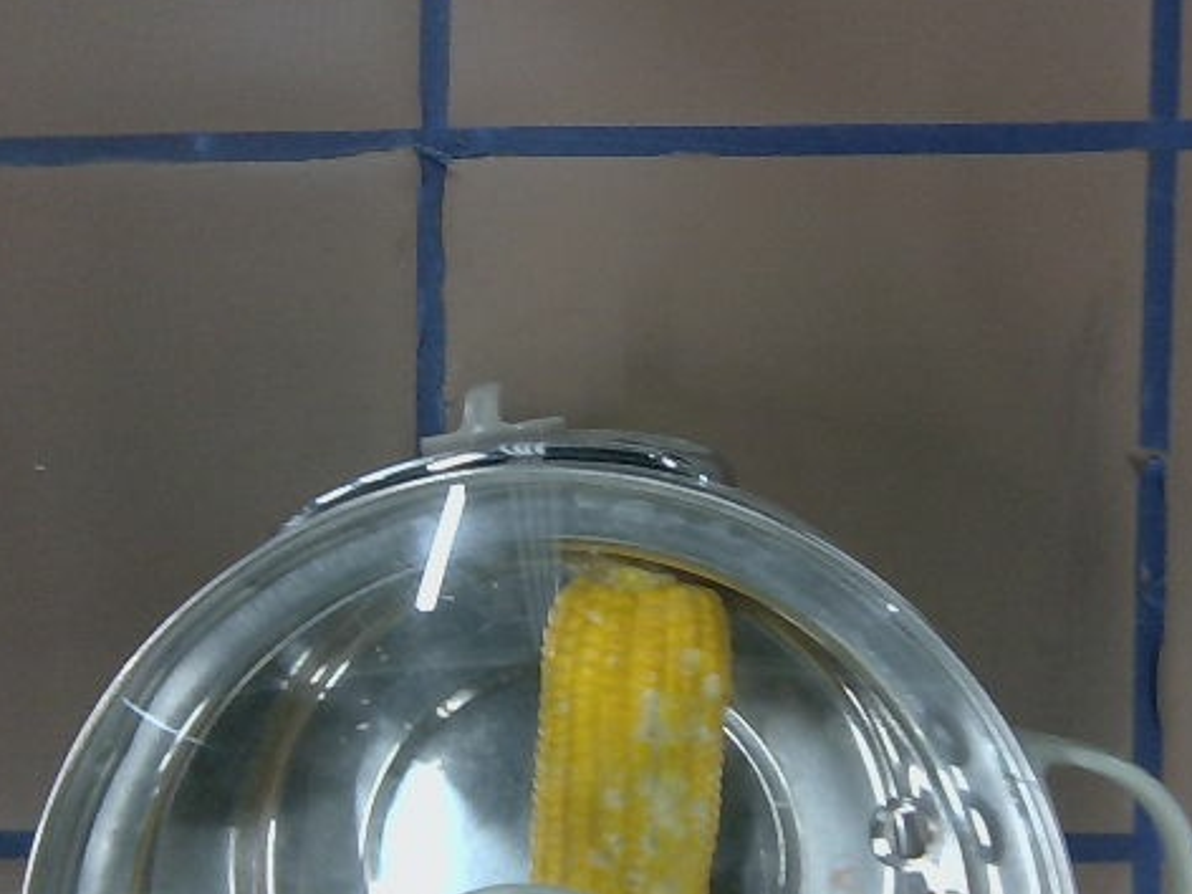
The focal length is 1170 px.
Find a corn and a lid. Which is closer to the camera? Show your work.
Corn: pixel (640, 645), depth ~ 30.2 cm
Lid: pixel (301, 771), depth ~ 34.3 cm
Compare the depths: 30.2 < 34.3
Closer: corn
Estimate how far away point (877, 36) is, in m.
0.384
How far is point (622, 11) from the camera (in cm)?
38.6
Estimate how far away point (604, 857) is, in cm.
30.3
